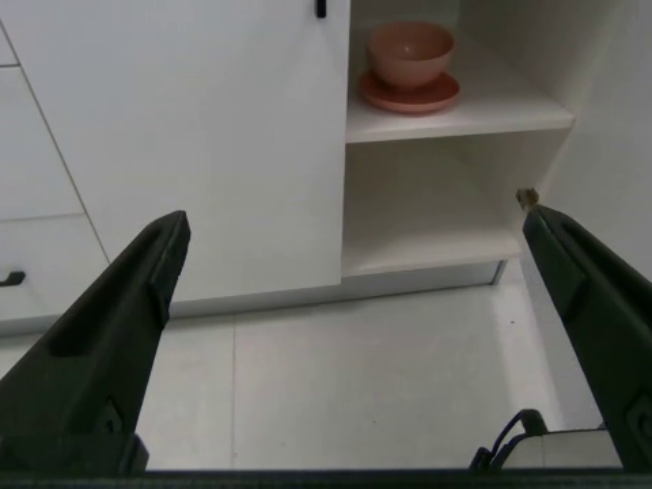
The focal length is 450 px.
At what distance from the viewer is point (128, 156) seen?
2.006 feet

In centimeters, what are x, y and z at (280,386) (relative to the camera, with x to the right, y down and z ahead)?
(-8.3, 25.7, 79.3)

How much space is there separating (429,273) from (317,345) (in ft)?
0.92

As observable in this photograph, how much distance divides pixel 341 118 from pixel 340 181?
10.0cm

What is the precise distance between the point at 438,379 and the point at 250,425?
34.5 cm

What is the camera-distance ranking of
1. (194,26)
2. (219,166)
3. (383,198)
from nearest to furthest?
1. (194,26)
2. (219,166)
3. (383,198)

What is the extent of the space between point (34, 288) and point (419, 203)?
2.460 ft

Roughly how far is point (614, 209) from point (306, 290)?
0.55 m

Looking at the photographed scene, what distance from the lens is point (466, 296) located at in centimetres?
93.6

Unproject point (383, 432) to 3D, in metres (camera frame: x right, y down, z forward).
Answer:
(0.097, 0.318, 0.736)

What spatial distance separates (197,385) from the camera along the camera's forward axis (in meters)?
0.79

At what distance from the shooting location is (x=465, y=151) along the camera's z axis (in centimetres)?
103.7

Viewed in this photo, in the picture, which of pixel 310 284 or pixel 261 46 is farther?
pixel 310 284

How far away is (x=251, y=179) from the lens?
2.182ft

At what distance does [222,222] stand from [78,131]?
0.764 ft

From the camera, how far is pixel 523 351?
84.9 cm

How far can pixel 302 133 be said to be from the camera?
633mm

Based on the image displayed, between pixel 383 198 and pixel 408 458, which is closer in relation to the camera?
pixel 408 458

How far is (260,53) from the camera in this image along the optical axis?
0.56 m

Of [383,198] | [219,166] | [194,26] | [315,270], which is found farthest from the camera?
[383,198]

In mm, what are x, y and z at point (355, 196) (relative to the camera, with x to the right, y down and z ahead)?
(64, -106, 980)

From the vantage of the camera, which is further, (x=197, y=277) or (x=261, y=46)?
(x=197, y=277)

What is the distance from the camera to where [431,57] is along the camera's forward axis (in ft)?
2.51
